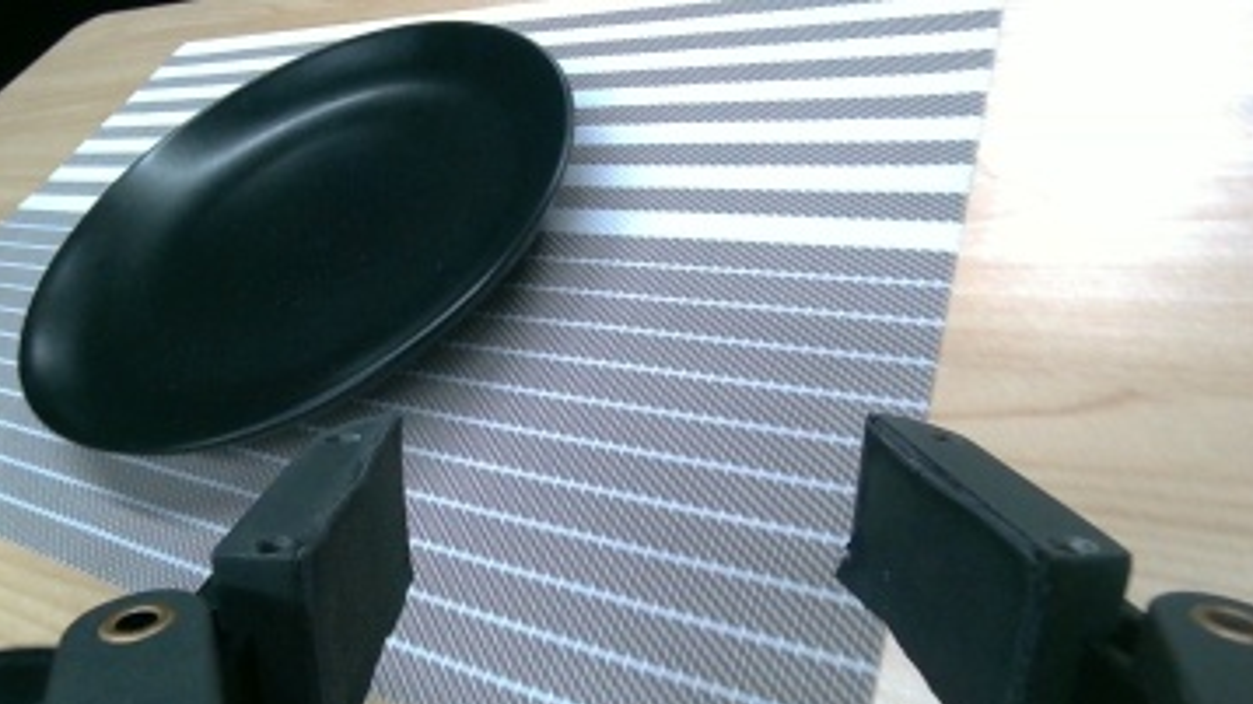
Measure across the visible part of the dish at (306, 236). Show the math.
Physical span ≈ 20.3 cm
Edge pixels: (29, 397), (564, 85)
Apparent span = √((564 - 29)² + (397 - 85)²) = 619 px
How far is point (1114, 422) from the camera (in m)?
0.16
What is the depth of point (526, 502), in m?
0.20
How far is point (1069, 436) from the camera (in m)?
0.16
